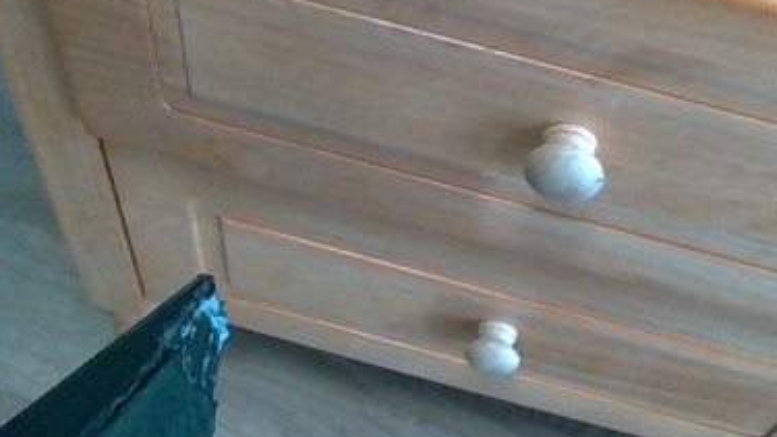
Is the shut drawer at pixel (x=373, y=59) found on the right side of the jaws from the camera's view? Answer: No
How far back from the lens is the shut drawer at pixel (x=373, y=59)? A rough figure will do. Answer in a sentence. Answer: The picture puts the shut drawer at pixel (x=373, y=59) at a depth of 265 mm.
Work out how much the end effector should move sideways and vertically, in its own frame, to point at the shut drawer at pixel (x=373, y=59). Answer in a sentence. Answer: It's 43 mm to the left and 48 mm down in the gripper's frame.
